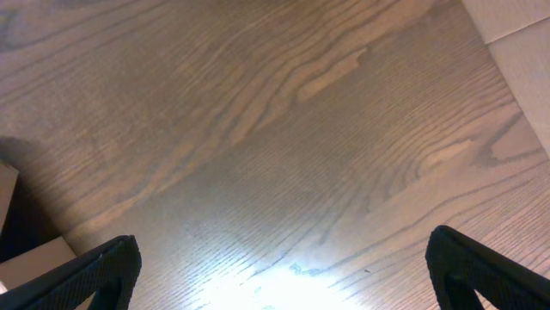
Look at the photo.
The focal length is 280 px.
<question>From this vantage point, how far off is the surface at (209, 238)? I need it in m. Answer in JSON.</question>
<answer>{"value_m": 0.374}</answer>
<question>What is the distance between the camera and the surface at (68, 121)? I need it in m. Answer in JSON.</question>
<answer>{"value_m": 0.357}</answer>
<question>So is the surface at (464, 84) further from the camera than 0.19 m, would you say? Answer in JSON.</question>
<answer>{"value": true}</answer>
<question>I'm wondering how far the surface at (68, 121) is from the surface at (347, 108). I need it in m. Answer in JSON.</question>
<answer>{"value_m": 0.369}</answer>
<question>distance from camera to the surface at (55, 205)? I need it in m. Answer in JSON.</question>
<answer>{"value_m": 0.358}</answer>
<question>So how far is the surface at (55, 205) from the surface at (287, 221)? I need it in m. Answer in JSON.</question>
<answer>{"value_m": 0.304}</answer>
<question>Distance from the surface at (464, 84) to the surface at (209, 238)? I need it in m. Answer in JSON.</question>
<answer>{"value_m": 0.420}</answer>
<question>How far back from the lens is the surface at (15, 181)? I need it in m. Answer in JSON.</question>
<answer>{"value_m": 0.353}</answer>
